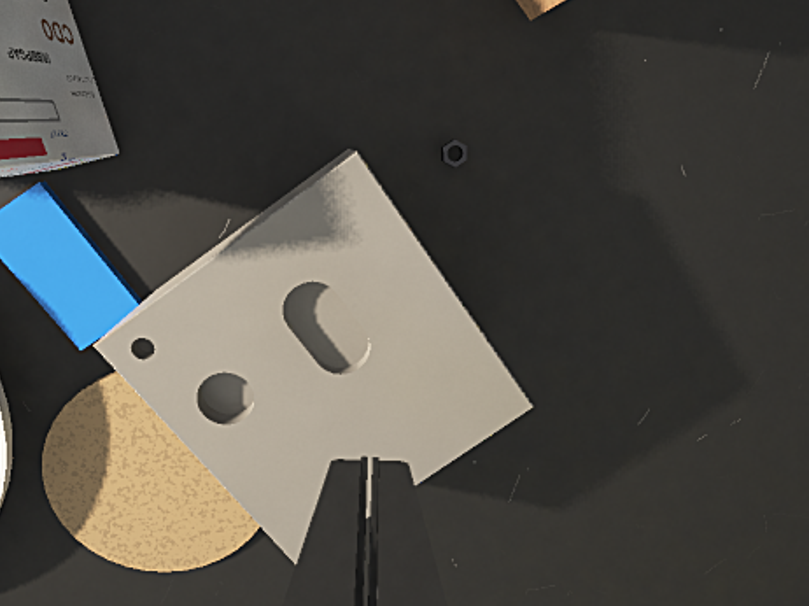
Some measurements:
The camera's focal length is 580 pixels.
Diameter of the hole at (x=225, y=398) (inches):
0.7 inches
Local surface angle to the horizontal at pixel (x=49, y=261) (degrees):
0 deg
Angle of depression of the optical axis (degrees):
73 deg
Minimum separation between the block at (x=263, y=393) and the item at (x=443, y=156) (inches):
1.1 inches
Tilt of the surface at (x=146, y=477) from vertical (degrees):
90 deg
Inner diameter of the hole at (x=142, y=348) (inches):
0.3 inches
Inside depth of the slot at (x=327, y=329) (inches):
0.2 inches
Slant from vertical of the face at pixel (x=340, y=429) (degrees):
90 deg
